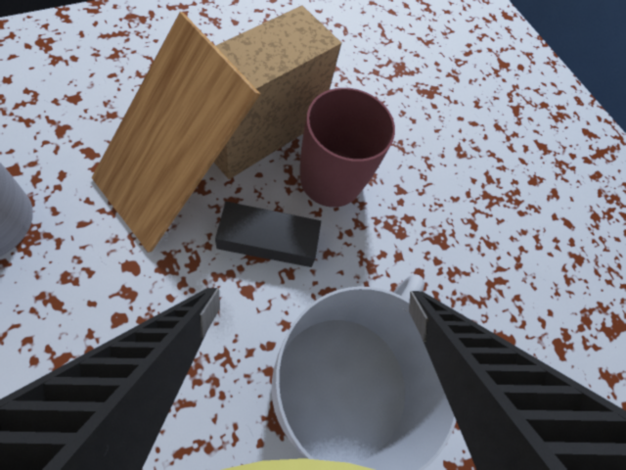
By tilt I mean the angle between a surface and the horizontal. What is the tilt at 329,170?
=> 89°
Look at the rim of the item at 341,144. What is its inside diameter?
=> 6 centimetres
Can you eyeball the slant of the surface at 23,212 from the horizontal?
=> 86°
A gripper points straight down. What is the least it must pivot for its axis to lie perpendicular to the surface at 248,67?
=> 0°
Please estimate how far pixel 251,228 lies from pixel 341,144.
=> 11 centimetres
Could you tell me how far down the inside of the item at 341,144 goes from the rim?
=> 7 centimetres
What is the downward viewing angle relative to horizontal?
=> 65°
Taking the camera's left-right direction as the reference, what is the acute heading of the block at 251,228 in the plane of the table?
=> 9°
